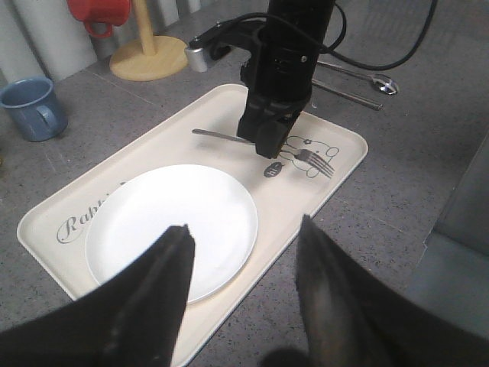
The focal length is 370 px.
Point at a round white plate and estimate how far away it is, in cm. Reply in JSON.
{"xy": [199, 196], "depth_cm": 45.2}
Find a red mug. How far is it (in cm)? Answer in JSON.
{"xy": [111, 13], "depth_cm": 58.2}
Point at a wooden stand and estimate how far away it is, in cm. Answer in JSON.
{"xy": [150, 57], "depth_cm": 69.2}
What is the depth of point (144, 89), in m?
0.64
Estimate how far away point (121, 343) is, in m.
0.07
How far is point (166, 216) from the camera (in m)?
0.43
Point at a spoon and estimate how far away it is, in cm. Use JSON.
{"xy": [383, 83], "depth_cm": 60.3}
